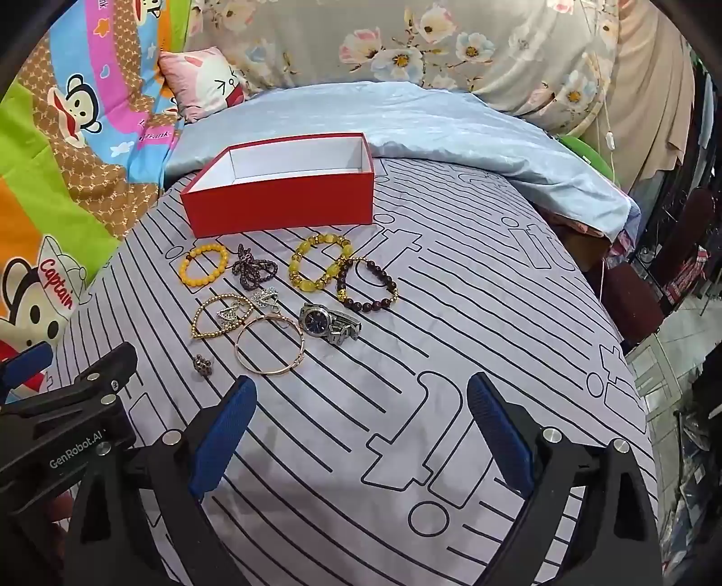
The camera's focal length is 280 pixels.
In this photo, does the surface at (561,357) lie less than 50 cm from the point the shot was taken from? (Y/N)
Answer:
Y
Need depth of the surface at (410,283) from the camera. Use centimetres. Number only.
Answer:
26.1
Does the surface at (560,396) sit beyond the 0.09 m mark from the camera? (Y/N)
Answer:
Y
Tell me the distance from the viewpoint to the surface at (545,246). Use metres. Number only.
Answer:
0.307
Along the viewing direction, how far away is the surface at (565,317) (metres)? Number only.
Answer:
0.233
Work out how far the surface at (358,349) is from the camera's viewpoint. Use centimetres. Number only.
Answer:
21.6
